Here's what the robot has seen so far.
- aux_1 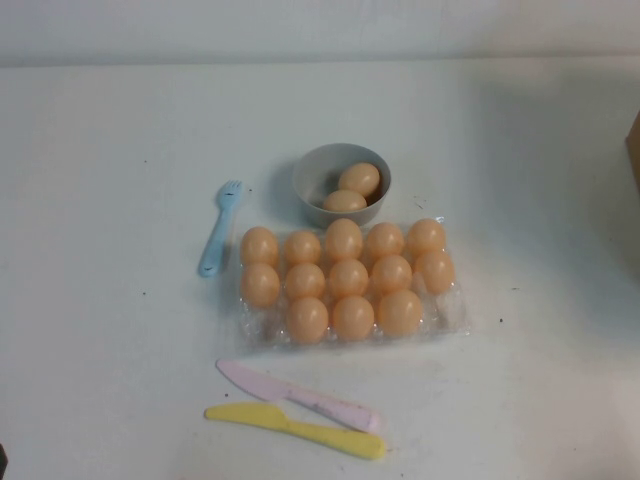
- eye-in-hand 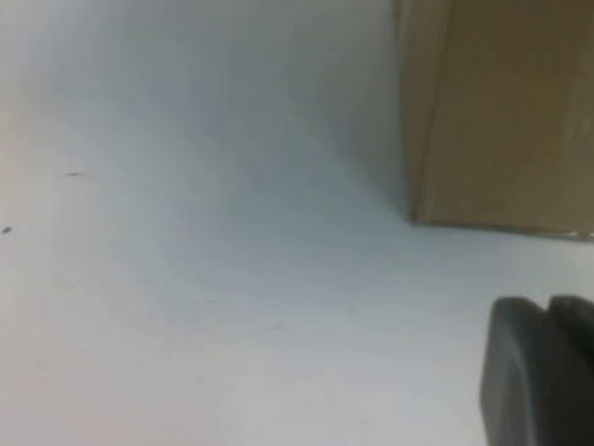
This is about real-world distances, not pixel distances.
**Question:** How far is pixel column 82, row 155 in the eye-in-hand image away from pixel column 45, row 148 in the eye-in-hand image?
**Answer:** Estimated: 2.1 centimetres.

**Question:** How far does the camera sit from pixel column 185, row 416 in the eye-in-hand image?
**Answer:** Its depth is about 26.0 centimetres.

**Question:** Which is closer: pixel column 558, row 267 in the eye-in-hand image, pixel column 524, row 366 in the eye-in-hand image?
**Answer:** Pixel column 524, row 366 in the eye-in-hand image is in front.

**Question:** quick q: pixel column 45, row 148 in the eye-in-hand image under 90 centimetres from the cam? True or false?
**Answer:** true

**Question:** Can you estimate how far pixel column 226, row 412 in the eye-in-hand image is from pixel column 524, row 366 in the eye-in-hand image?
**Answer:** Roughly 18.1 centimetres.

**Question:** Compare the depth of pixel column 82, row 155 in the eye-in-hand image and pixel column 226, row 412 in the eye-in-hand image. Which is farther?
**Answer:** I'd go with pixel column 82, row 155 in the eye-in-hand image.

